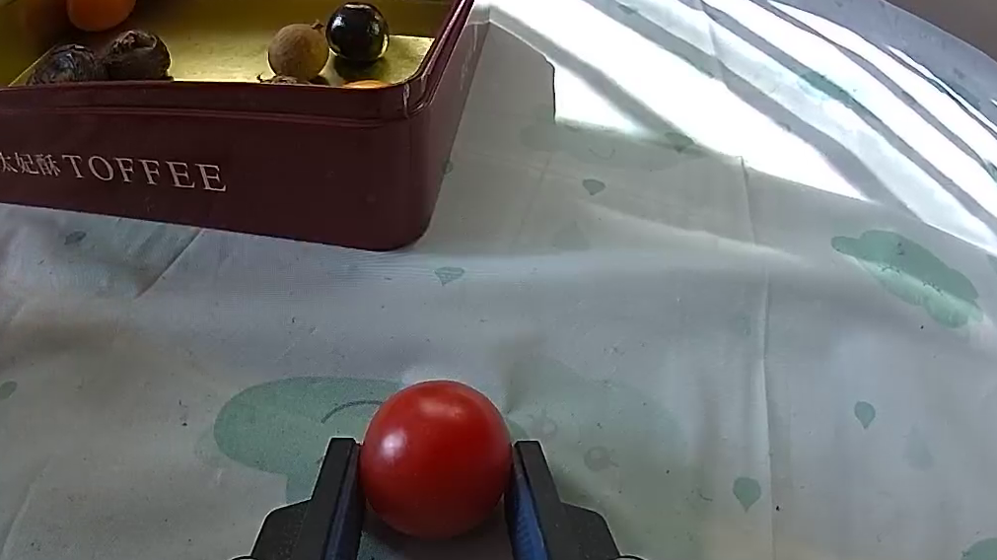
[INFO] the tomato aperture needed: 2.8 cm
